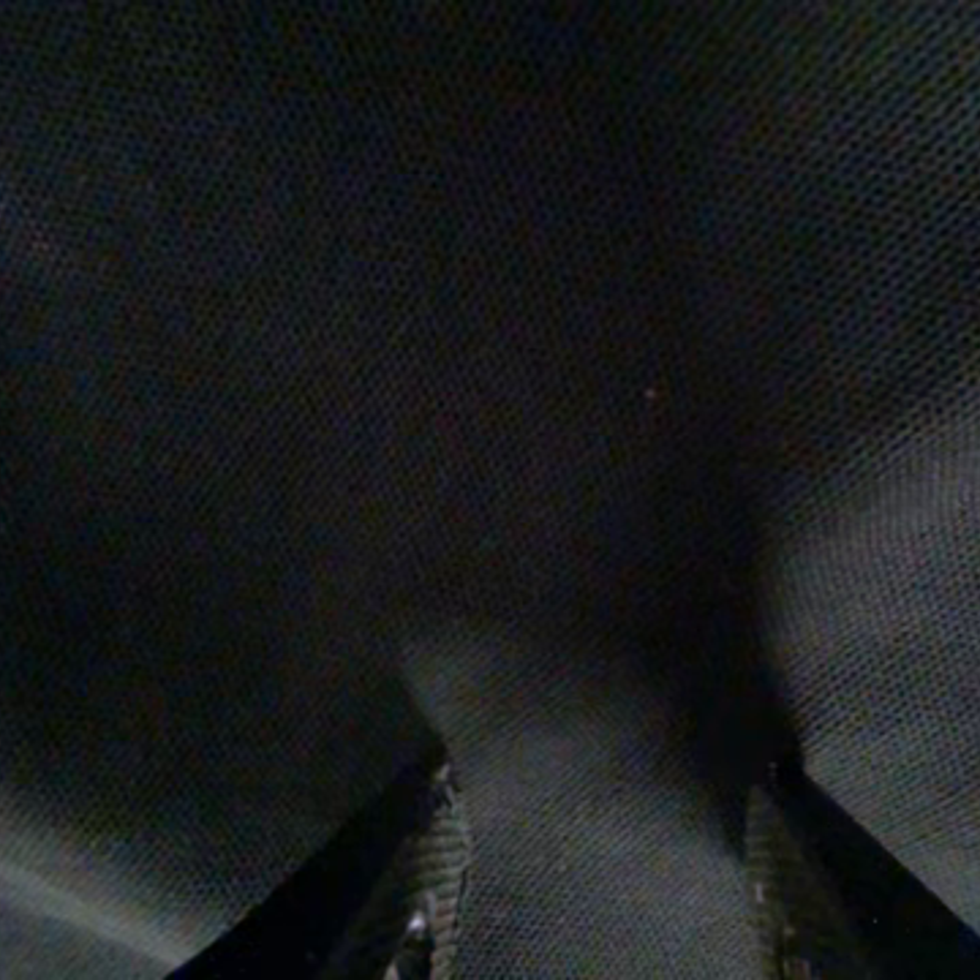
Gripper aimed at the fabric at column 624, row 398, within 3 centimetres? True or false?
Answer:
false
